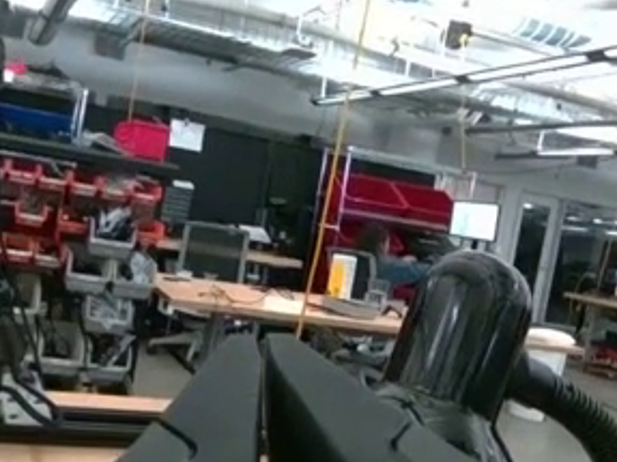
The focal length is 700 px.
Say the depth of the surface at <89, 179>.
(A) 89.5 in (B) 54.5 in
(A)
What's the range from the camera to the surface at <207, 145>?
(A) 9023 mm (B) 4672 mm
(B)
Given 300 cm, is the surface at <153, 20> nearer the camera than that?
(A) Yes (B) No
(B)
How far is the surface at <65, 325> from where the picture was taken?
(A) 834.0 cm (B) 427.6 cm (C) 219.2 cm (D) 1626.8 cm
(C)
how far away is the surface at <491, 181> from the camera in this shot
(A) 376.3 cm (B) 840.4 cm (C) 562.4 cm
(C)
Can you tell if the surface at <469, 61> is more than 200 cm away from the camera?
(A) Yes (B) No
(A)
